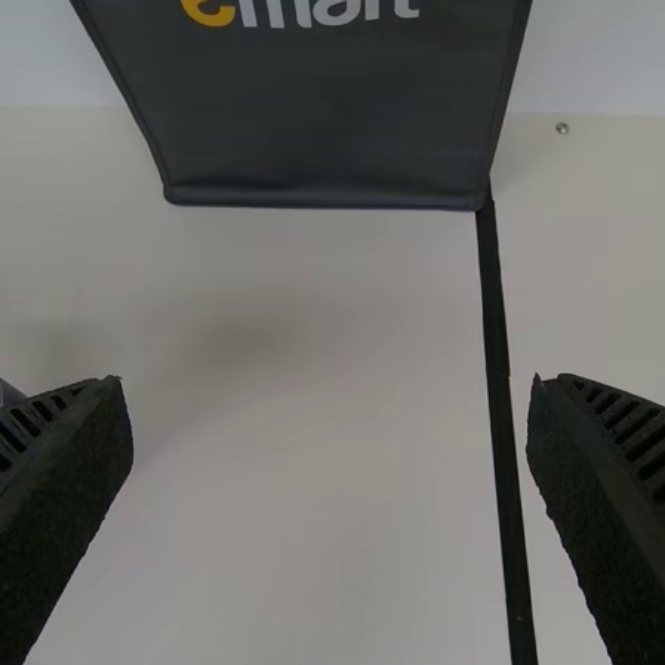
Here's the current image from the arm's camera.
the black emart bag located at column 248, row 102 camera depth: 44.3 cm.
